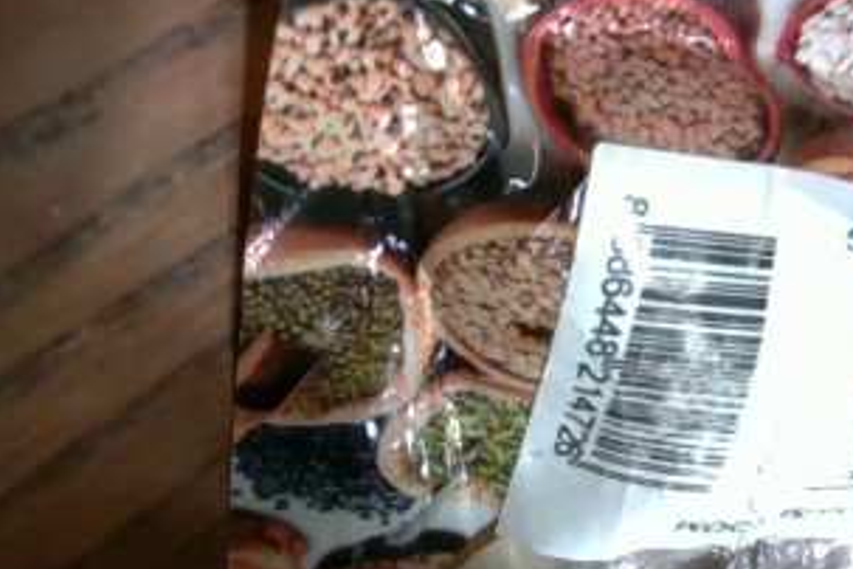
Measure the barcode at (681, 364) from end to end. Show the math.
True size ≈ 2.5 cm
Endpoints: (654, 485), (711, 232)
Apparent size = sqrt((711 - 654)^2 + (485 - 232)^2) = 259 px
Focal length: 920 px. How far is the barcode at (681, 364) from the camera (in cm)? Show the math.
Distance = focal length * true size / apparent size = 920 * 2.5 / 259 = 8.9 cm
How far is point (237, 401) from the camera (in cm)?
7.2
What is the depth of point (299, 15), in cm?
6.1
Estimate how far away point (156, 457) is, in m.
0.070
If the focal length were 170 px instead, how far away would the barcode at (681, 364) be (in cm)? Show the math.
Distance = focal length * true size / apparent size = 170 * 2.5 / 259 = 1.6 cm
